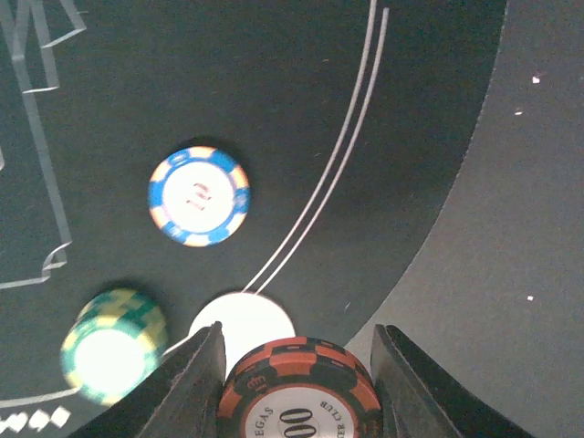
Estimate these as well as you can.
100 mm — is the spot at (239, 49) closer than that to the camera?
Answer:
no
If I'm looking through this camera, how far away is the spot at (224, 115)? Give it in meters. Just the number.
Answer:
0.146
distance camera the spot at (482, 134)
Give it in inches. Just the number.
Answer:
5.9
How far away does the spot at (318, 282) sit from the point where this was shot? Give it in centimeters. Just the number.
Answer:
15.9
